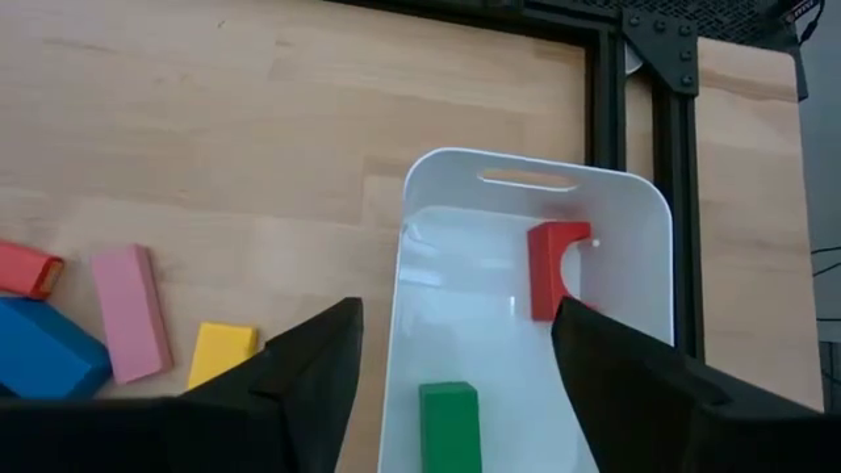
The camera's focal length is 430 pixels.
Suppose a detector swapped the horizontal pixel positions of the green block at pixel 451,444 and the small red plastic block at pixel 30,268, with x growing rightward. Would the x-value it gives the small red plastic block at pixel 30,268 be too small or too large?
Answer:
too large
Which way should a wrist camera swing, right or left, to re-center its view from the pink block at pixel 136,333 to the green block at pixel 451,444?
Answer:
right
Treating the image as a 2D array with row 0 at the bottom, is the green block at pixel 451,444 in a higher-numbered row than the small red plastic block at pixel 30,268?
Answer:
no
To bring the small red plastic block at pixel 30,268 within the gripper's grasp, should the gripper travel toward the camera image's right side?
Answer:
no
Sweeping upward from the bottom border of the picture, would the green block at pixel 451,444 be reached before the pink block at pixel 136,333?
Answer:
yes
